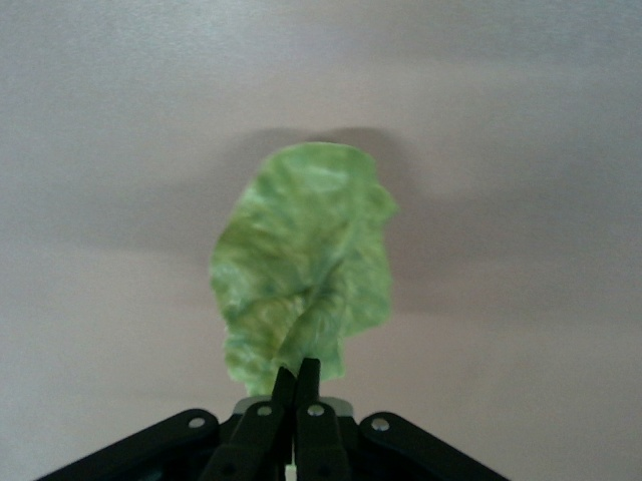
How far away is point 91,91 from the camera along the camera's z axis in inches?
8.40

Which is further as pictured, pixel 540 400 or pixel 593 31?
pixel 540 400

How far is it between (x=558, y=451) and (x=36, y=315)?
0.457 m

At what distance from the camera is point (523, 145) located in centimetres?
21.4

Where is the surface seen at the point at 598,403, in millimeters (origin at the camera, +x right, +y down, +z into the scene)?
(223, 129, 313)

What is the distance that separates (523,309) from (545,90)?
14.6cm

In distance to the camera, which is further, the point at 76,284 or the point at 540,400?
the point at 540,400

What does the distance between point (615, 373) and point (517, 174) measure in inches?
7.60

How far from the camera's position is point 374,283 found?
0.199 m

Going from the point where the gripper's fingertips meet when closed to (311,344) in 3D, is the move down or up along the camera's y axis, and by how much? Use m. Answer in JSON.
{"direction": "up", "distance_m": 0.023}

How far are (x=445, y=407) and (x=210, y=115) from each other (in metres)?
0.289

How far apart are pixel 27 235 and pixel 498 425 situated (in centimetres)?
39.6

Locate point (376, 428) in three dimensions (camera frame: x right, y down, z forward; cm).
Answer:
(1.5, 5.1, 10.7)

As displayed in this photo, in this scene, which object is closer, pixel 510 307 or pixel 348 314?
pixel 348 314

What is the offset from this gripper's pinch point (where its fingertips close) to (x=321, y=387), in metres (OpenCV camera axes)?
(0.008, 0.056, 0.158)

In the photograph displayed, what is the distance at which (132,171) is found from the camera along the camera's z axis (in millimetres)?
236

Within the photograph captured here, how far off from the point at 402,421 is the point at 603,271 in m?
0.214

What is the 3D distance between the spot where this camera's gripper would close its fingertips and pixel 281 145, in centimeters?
13.3

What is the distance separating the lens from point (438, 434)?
343mm

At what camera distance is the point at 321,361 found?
6.28 inches

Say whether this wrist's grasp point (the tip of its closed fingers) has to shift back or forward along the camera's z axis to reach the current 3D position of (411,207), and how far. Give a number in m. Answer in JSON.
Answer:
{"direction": "forward", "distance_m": 0.073}

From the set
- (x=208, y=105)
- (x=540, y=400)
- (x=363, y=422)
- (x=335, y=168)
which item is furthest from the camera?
(x=540, y=400)

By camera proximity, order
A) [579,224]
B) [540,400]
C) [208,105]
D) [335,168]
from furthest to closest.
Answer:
[540,400] > [579,224] > [208,105] > [335,168]

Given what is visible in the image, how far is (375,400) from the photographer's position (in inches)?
12.83

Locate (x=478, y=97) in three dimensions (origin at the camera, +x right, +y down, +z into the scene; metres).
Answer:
(0.081, -0.077, 0.203)

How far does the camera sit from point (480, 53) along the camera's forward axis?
0.193 m

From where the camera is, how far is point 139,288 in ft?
0.922
